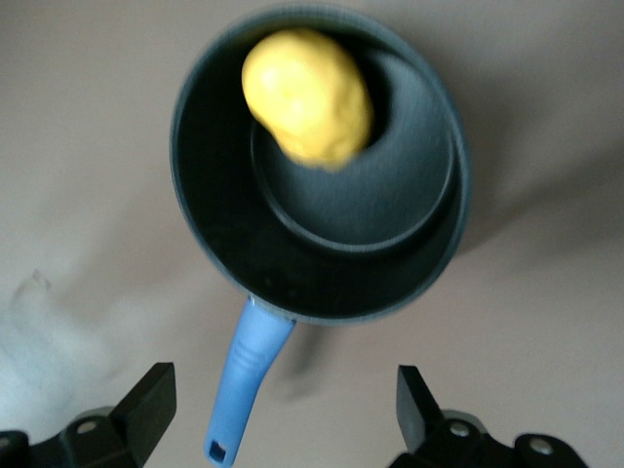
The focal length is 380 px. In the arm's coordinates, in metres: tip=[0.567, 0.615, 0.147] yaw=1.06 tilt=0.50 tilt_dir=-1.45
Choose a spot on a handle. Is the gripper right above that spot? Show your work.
Handle: pixel (249, 376)
Spot straight below the gripper: (363, 261)
Gap right in the picture ≈ -0.074 m
Gap up in the picture ≈ -0.093 m
Picture right, in the arm's axes = (cos(yaw), sin(yaw)) = (cos(1.06), sin(1.06)) = (0.489, 0.872)
Picture up, in the arm's axes = (-sin(yaw), cos(yaw)) = (-0.872, 0.489)
Move = gap right * picture right + gap up * picture up = -0.074 * (0.489, 0.872) + (-0.093) * (-0.872, 0.489) = (0.045, -0.110) m
Goal = tip + move = (0.567, 0.615) + (0.045, -0.110) = (0.612, 0.505) m
Distance to move = sqrt(0.045^2 + (-0.110)^2) = 0.119 m
Lined up (within 0.02 m)? 0.119 >= 0.02, so no
